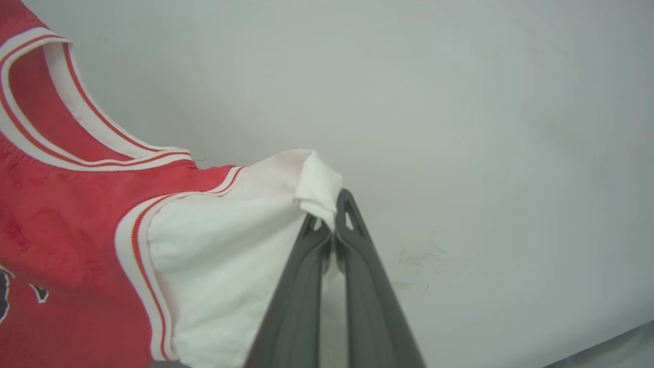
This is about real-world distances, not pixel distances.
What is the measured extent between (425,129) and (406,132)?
1.01 inches

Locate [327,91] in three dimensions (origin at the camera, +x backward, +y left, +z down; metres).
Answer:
(-0.359, -0.001, -0.130)

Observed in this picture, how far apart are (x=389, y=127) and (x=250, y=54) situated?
0.22 m

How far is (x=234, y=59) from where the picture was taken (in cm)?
36.4

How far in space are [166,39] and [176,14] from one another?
3.8 centimetres

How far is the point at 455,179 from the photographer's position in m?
0.38

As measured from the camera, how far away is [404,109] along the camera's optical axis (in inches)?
13.77

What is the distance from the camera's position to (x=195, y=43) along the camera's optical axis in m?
0.36

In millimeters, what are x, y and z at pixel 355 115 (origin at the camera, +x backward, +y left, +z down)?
(-365, -41, -99)

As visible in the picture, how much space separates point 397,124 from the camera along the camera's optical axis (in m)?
0.36

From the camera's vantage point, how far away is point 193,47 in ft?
1.20

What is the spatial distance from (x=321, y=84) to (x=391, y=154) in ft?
0.46

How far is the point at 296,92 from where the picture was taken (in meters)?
0.37

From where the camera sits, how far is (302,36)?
1.115 ft

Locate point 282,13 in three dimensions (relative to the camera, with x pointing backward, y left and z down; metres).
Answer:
(-0.335, 0.059, -0.225)

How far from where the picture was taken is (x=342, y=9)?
0.32 metres
